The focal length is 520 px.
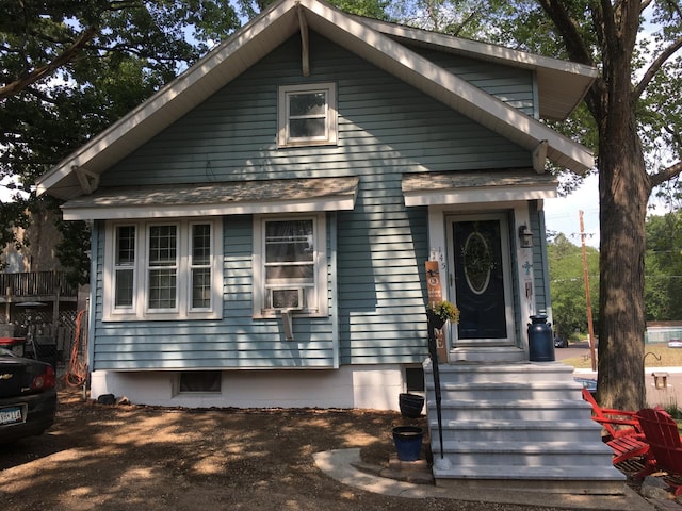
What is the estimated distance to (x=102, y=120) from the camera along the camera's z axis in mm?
14984

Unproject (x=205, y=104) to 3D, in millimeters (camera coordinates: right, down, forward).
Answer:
(-2471, -2742, 9422)

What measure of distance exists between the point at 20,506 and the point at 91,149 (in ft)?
19.3

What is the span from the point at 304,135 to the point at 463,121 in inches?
110

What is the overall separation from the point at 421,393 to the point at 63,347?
1178cm

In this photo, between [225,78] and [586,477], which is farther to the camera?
[225,78]

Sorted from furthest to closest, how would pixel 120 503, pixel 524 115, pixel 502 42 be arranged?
pixel 502 42 > pixel 524 115 > pixel 120 503

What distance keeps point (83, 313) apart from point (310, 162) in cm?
649

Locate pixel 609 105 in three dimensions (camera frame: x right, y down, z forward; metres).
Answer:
(4.73, -2.64, 9.14)

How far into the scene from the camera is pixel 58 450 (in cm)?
621

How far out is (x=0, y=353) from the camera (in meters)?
6.09

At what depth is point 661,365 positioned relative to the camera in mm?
35562

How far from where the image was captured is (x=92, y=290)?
8945mm

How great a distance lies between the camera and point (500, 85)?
29.9ft

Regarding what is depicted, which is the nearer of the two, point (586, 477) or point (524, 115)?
point (586, 477)

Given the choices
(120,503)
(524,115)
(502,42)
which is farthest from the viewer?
(502,42)

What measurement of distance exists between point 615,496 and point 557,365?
6.24ft

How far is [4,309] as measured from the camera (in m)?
23.2

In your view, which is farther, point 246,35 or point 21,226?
point 21,226

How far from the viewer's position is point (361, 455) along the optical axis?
6137mm

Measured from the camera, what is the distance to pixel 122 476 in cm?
538

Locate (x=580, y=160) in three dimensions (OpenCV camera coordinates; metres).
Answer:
(3.56, -1.42, 7.71)

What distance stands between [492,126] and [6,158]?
47.6 ft
